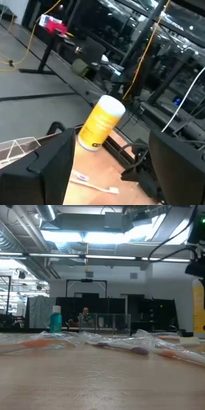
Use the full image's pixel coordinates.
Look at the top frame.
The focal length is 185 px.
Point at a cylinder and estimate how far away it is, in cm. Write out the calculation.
Position in the image: (101, 122)
Endpoints: (84, 147), (116, 99)
Apparent size = √((116 − 84)² + (147 − 99)²) = 58 px
Physical size ≈ 23.2 cm
Distance from the camera = focal length × physical size ÷ apparent size = 185 × 23.2 ÷ 58 = 74.0 cm
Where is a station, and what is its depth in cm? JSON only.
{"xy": [2, 152], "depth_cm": 46.8}
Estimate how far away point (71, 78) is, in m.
3.745
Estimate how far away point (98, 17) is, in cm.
382.3
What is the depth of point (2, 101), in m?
2.097
